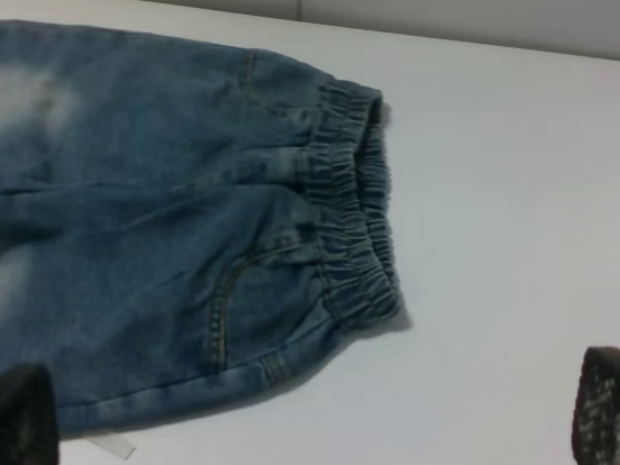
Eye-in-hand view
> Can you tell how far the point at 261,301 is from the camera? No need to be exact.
43 cm
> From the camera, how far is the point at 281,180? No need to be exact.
49 cm
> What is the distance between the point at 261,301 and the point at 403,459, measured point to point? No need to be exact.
12 cm
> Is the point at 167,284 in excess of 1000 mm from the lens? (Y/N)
N
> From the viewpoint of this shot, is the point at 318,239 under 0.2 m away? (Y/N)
N
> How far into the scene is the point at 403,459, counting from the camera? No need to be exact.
39 cm
